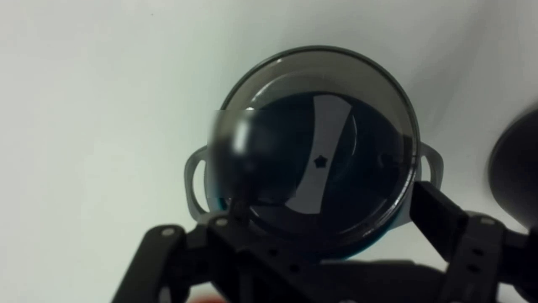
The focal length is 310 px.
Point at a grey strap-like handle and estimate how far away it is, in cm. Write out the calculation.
Location: (328, 130)
Edges: (303, 213), (334, 95)
Size in pixels = sqrt((334 - 303)^2 + (213 - 95)^2) = 122 px
Physical size ≈ 6.4 cm
Depth = focal length * physical size / size in pixels = 310 * 6.4 / 122 = 16.3 cm
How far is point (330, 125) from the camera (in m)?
0.153
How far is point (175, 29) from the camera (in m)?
0.222
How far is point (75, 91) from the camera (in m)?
0.238
